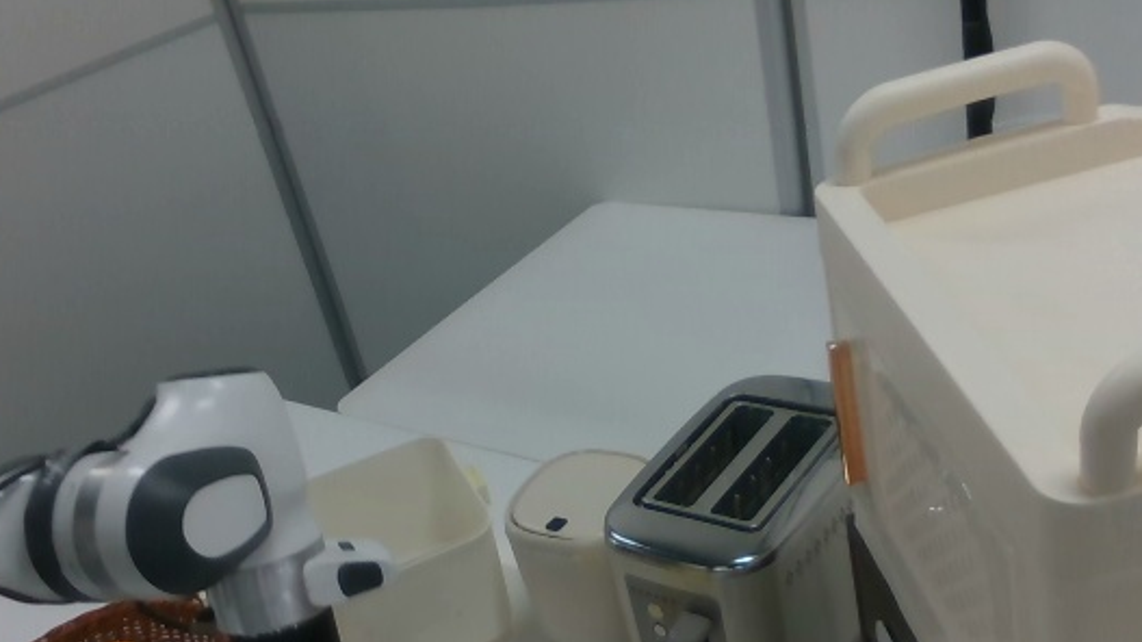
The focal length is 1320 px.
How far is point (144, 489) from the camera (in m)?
0.795
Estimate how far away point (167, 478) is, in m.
0.803
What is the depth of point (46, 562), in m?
0.826
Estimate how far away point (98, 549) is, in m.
0.801
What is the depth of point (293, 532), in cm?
90.2
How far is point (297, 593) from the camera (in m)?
0.903
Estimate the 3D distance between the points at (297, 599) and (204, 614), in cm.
7.3
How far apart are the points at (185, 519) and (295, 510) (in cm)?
11.6
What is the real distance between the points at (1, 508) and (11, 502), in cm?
0.8
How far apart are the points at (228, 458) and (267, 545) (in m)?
0.076
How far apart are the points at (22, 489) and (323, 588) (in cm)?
20.6
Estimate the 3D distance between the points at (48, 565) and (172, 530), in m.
0.095
